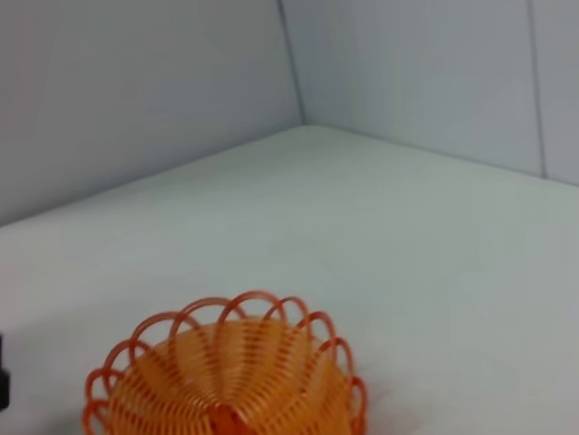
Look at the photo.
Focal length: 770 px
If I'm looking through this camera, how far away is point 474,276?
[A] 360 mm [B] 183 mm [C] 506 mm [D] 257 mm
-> C
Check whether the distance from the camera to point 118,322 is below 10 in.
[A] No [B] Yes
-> A
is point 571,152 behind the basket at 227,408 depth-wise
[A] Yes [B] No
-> A
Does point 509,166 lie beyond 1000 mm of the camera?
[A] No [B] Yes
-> A
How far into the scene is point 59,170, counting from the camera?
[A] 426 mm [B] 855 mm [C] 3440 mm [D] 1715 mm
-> B
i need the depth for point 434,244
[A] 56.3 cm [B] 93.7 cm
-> A
